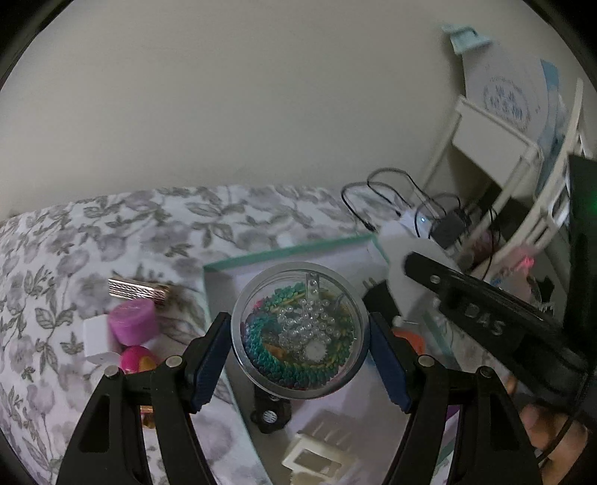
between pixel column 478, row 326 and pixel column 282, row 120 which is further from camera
Ranking pixel column 478, row 326 and pixel column 282, row 120 by depth, the farther comes out as pixel column 282, row 120.
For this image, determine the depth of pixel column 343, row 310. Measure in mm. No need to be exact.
The distance from the camera to pixel column 343, row 310 comes out to 112 millimeters.
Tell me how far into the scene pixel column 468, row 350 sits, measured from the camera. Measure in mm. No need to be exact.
The distance from the camera to pixel column 468, row 350 comes out to 244 millimeters.
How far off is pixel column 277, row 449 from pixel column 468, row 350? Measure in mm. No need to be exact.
Between pixel column 468, row 350 and pixel column 277, row 449, the distance is 286 millimeters.
